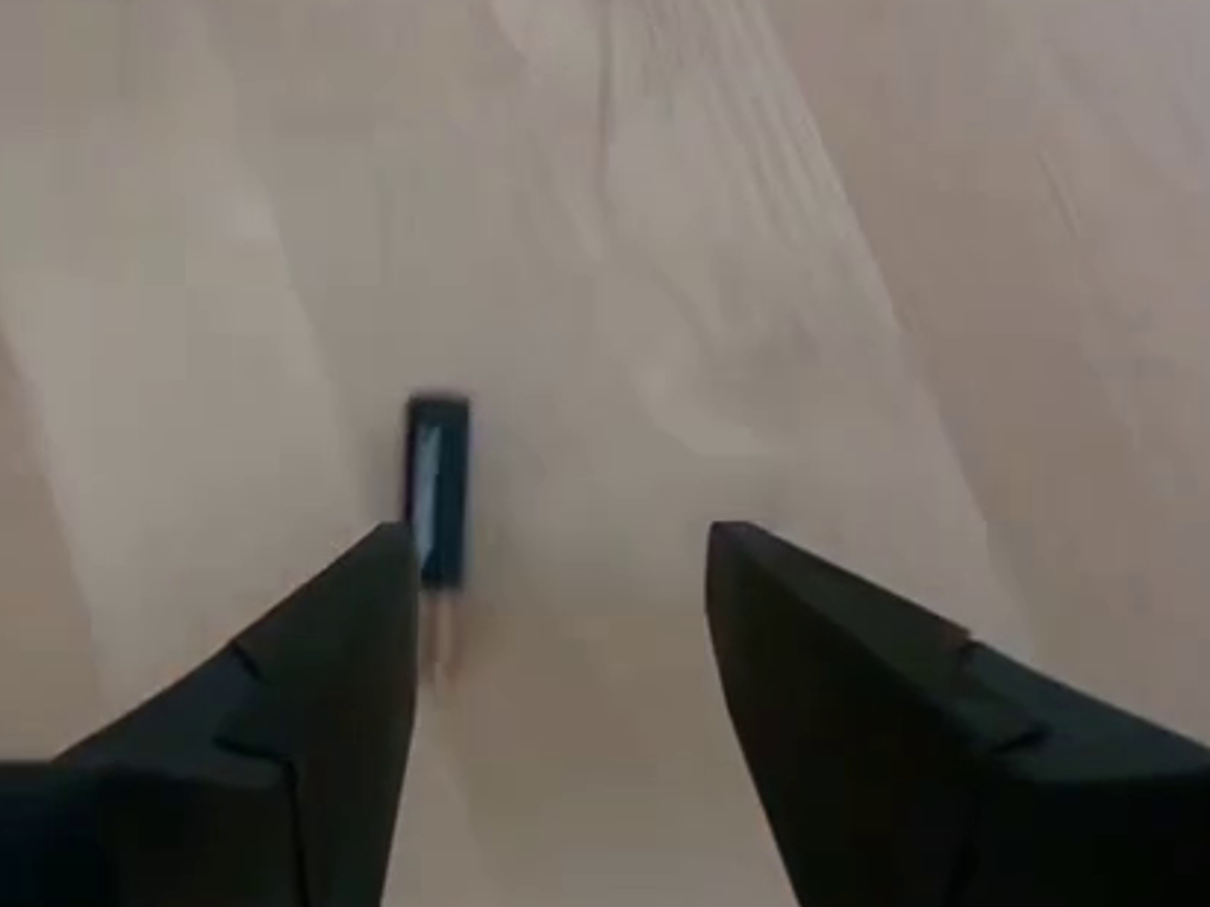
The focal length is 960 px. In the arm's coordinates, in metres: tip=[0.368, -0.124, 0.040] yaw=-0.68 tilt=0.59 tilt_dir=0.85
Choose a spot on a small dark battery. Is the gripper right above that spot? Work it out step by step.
Small dark battery: pixel (443, 487)
Where the gripper would land: (532, 575)
Gap right in the picture ≈ -0.014 m
Gap up in the picture ≈ 0.013 m
Picture right, in the arm's axes = (cos(yaw), sin(yaw)) = (cos(-0.68), sin(-0.68)) = (0.778, -0.629)
Picture up, in the arm's axes = (-sin(yaw), cos(yaw)) = (0.629, 0.778)
Move = gap right * picture right + gap up * picture up = -0.014 * (0.778, -0.629) + 0.013 * (0.629, 0.778) = (-0.003, 0.019) m
New position = tip + move = (0.368, -0.124) + (-0.003, 0.019) = (0.365, -0.105) m
Length of the move = sqrt((-0.003)^2 + 0.019^2) = 0.019 m
Lined up (within 0.02 m)? 0.019 < 0.02, so yes
